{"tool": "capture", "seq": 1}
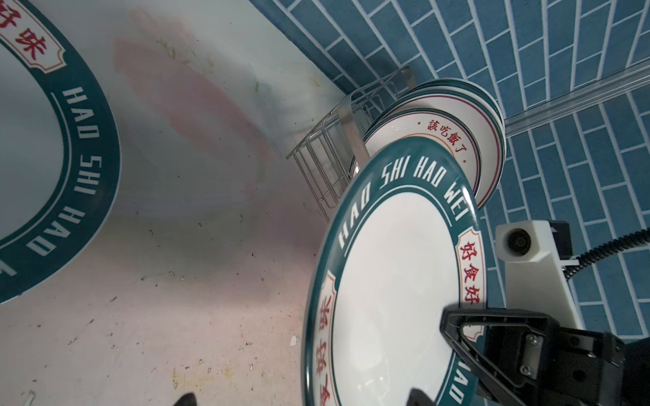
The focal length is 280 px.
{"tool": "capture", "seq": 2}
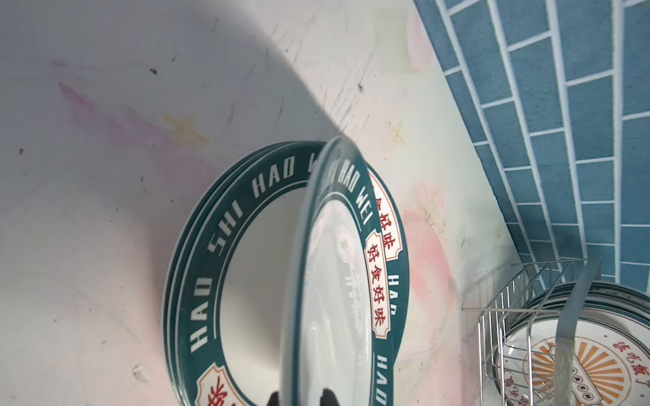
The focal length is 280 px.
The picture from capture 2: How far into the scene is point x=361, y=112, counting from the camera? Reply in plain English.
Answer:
It's about 24.4 cm away.
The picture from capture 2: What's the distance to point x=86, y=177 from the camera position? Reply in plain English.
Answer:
It's about 11.1 cm away.
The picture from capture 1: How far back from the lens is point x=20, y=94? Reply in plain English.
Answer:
15.6 cm or so.
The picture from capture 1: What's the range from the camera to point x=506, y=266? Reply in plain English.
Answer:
It's about 23.1 cm away.
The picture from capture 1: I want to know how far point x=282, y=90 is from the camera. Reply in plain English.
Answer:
Estimated at 40.0 cm.
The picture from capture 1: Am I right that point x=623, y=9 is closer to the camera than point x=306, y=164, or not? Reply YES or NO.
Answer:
NO.
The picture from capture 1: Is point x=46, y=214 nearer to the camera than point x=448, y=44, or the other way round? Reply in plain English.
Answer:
point x=46, y=214
